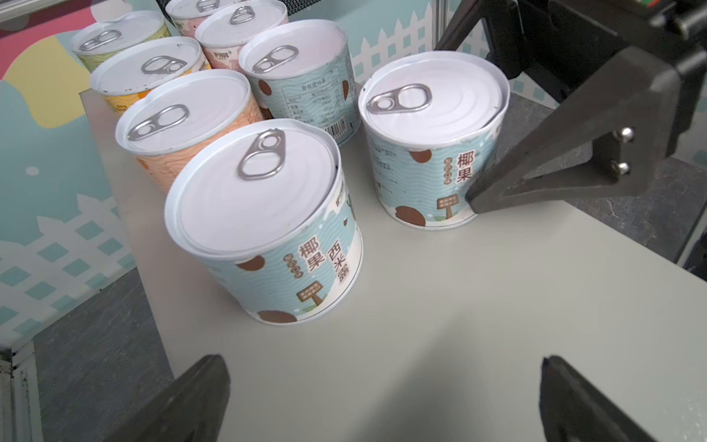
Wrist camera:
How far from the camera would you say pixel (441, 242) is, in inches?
roughly 6.9 in
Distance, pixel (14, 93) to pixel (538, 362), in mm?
roughly 692 mm
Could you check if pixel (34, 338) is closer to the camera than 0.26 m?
nope
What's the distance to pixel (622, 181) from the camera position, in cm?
roughly 13.1 cm
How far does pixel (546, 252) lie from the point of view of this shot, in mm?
roughly 160 mm
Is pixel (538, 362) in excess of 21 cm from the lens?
nope
